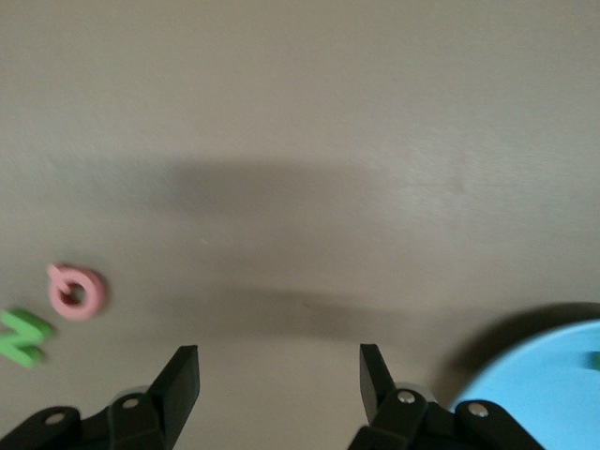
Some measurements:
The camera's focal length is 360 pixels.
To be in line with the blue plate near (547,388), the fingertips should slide 15 cm right.
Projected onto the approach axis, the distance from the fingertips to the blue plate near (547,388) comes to 4 cm.
